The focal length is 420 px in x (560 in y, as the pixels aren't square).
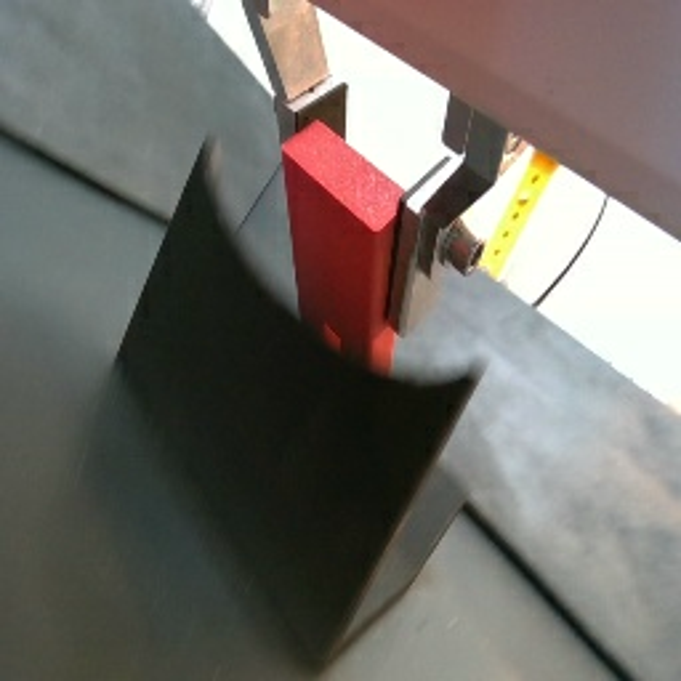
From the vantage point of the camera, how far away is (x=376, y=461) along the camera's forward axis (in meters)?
0.109

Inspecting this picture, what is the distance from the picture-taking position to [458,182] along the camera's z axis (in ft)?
0.346

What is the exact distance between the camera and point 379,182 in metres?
0.115

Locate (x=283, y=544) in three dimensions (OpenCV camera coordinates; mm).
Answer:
(-14, 44, 121)

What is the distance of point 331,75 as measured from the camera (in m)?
0.134

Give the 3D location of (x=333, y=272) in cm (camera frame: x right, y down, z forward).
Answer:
(0.0, -1.6, 12.9)

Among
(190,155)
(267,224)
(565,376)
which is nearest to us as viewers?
(565,376)

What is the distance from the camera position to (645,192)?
6.0cm

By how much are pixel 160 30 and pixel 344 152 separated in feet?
1.257

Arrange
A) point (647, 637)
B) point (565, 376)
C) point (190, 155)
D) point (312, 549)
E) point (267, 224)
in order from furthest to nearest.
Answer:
point (267, 224) > point (190, 155) > point (565, 376) > point (647, 637) > point (312, 549)

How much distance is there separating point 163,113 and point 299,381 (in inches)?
14.27

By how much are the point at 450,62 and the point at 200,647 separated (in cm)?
10.7

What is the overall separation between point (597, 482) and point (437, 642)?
230 millimetres

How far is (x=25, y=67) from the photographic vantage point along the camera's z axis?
294 millimetres

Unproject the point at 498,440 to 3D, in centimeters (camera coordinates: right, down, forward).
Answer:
(13.5, 5.9, 33.7)

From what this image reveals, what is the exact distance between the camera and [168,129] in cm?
40.4

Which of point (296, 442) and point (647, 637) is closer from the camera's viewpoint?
point (296, 442)

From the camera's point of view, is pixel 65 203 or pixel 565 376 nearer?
pixel 65 203

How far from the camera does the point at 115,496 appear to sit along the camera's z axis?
0.114m

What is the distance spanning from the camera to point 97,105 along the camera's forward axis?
340 mm

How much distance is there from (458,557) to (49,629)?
0.211 meters

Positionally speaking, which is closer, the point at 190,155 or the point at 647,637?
the point at 647,637

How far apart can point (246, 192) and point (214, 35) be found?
13.6cm
